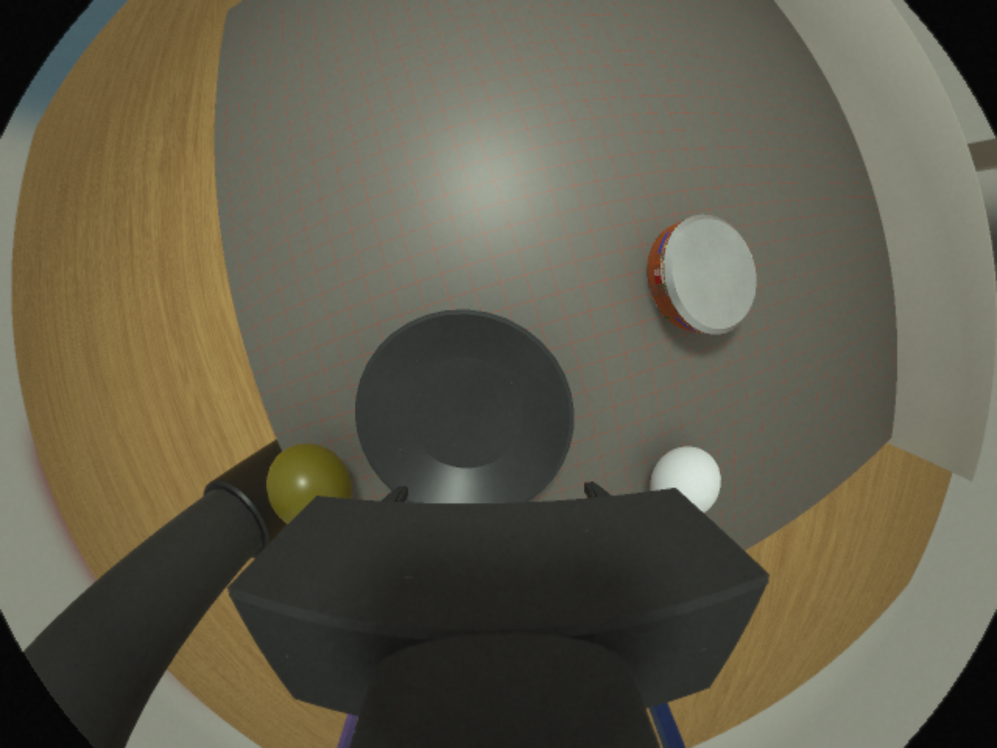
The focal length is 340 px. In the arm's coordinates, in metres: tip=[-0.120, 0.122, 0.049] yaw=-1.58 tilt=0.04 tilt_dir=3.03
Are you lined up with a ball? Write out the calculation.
Ball: pixel (306, 479)
Going straight down, the gripper lands at: (495, 433)
Offset right in the picture ≈ -0.124 m
Offset up in the picture ≈ -0.015 m
Picture right, in the arm's axes = (cos(yaw), sin(yaw)) = (cos(-1.58), sin(-1.58)) = (-0.009, -1.000)
Picture up, in the arm's axes = (-sin(yaw), cos(yaw)) = (1.000, -0.009)
Move = offset right × picture right + offset up × picture up = -0.124 × (-0.009, -1.000) + (-0.015) × (1.000, -0.009) = (-0.014, 0.124) m
New position = tip + move = (-0.120, 0.122) + (-0.014, 0.124) = (-0.134, 0.246) m
Distance to move = √((-0.014)² + 0.124²) = 0.125 m
Lined up (within 0.02 m)? 0.125 ≥ 0.02, so no
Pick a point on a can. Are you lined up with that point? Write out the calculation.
Can: pixel (701, 275)
Going straight down, the gripper lands at: (495, 433)
Offset right in the picture ≈ 0.139 m
Offset up in the picture ≈ 0.113 m
Picture right, in the arm's axes = (cos(yaw), sin(yaw)) = (cos(-1.58), sin(-1.58)) = (-0.009, -1.000)
Picture up, in the arm's axes = (-sin(yaw), cos(yaw)) = (1.000, -0.009)
Move = offset right × picture right + offset up × picture up = 0.139 × (-0.009, -1.000) + 0.113 × (1.000, -0.009) = (0.112, -0.140) m
New position = tip + move = (-0.120, 0.122) + (0.112, -0.140) = (-0.008, -0.018) m
Distance to move = √(0.112² + (-0.140)²) = 0.179 m
Lined up (within 0.02 m)? 0.179 ≥ 0.02, so no
